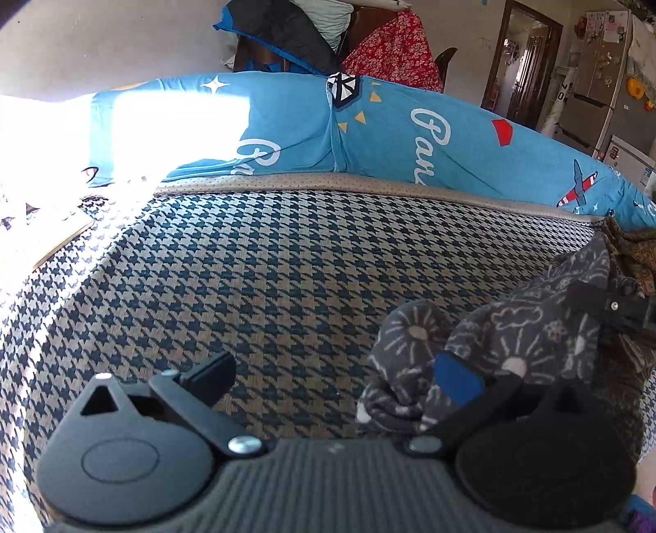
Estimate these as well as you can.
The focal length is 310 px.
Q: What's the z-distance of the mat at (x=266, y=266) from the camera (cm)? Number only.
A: 32.4
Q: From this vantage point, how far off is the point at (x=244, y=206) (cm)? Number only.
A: 39.6
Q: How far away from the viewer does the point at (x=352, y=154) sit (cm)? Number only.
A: 45.7
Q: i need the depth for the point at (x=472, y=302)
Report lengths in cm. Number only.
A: 33.1
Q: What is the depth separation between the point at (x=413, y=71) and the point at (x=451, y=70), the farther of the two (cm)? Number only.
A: 183.2
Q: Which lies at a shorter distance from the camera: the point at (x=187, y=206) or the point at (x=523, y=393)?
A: point at (x=523, y=393)
